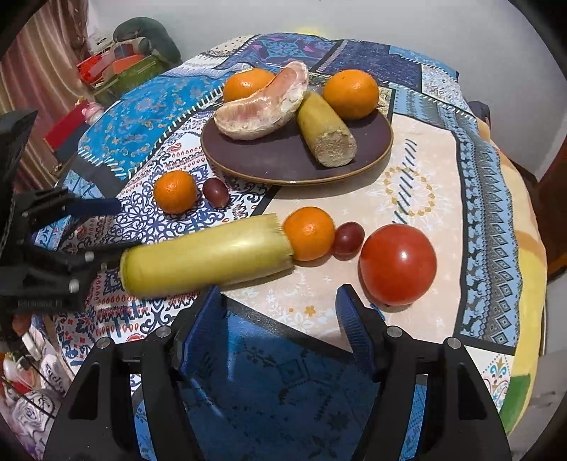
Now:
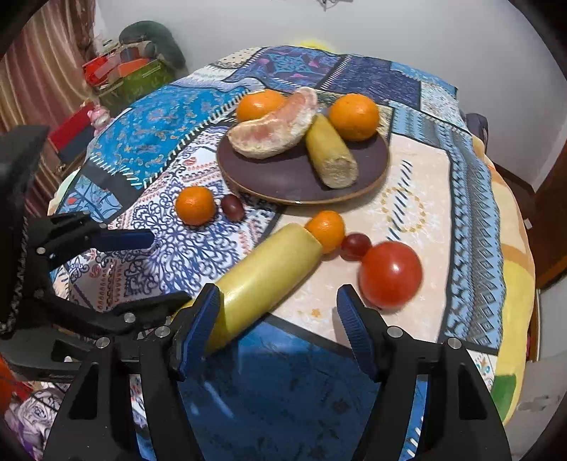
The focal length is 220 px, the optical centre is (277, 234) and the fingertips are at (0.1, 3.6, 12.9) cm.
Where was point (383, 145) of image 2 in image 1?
[384, 122]
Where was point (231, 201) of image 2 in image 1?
[215, 186]
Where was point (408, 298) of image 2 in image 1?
[420, 291]
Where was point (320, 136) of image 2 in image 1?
[313, 111]
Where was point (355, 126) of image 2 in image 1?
[352, 101]
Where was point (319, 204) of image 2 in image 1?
[314, 184]
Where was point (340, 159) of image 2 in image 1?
[336, 132]
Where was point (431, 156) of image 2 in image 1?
[437, 136]
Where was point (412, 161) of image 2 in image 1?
[416, 141]
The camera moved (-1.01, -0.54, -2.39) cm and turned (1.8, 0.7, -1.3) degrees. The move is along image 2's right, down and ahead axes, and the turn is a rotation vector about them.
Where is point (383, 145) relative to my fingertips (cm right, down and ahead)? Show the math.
In image 1: (384, 122)
Lens distortion: too large to triangulate
Depth ≈ 21.5 cm
Right of the camera ≈ 12.1 cm
Down from the camera ≈ -10.2 cm
Offset = (right, down, depth) − fingertips = (12.1, -10.2, 21.5) − (0.1, 3.6, 12.9) = (12.0, -13.8, 8.6) cm
If I closed now, would that point be between the fingertips? no
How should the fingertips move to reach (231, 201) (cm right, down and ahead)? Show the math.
In image 1: (215, 186)
Lens distortion: too large to triangulate
Depth ≈ 18.8 cm
Right of the camera = (x − centre x) × depth ÷ focal length = (231 − 277) × 18.8 ÷ 220 = -3.9 cm
Down from the camera = (y − centre y) × depth ÷ focal length = (201 − 234) × 18.8 ÷ 220 = -2.8 cm
Offset = (right, down, depth) − fingertips = (-3.9, -2.8, 18.8) − (0.1, 3.6, 12.9) = (-4.0, -6.4, 5.9) cm
If I closed now, would that point be between the fingertips? no
